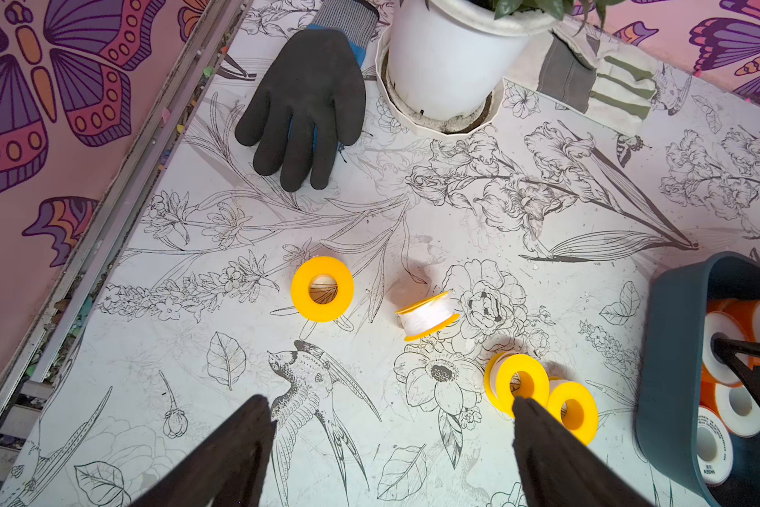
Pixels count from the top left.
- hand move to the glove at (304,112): Left: 10 centimeters; up: 7 centimeters; forward: 27 centimeters.
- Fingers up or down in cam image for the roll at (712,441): Down.
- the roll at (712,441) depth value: 31 centimeters.
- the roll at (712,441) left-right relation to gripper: Right.
